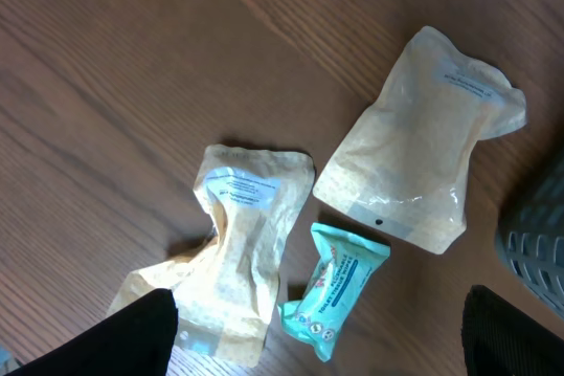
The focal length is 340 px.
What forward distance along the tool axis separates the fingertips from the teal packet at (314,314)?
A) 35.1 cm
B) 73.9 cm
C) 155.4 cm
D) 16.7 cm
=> D
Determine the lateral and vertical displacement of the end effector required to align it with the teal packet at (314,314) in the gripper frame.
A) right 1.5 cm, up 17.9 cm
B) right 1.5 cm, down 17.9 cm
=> B
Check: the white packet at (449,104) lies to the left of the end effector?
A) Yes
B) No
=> B
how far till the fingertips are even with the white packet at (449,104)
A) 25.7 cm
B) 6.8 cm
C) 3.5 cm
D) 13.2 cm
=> A
